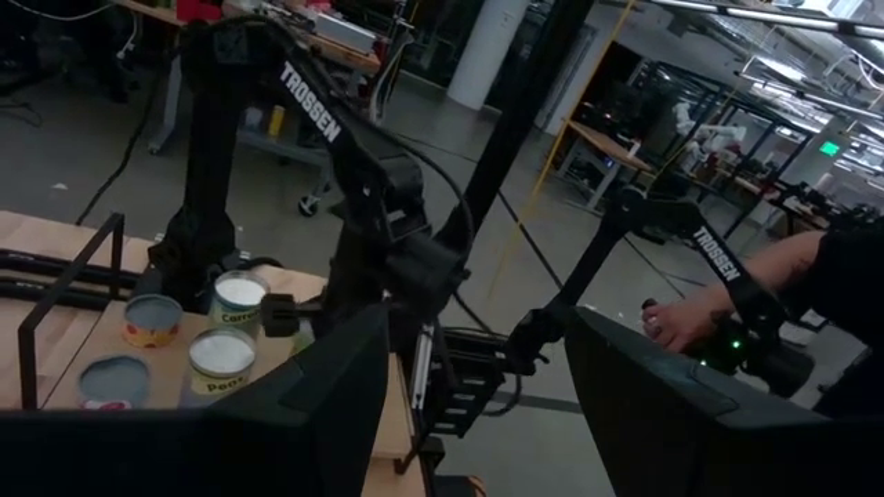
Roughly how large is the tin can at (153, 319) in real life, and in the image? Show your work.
True size: about 7.0 cm
Opposite edges: (153, 294), (153, 347)
Apparent size = 347 - 294 = 53 px
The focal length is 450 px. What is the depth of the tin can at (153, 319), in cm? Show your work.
Distance = focal length * true size / apparent size = 450 * 7.0 / 53 = 59.4 cm
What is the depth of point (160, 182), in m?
2.43
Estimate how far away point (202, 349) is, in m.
0.47
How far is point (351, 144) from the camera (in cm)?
42.5
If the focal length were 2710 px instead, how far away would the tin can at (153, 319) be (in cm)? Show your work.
Distance = focal length * true size / apparent size = 2710 * 7.0 / 53 = 357.9 cm
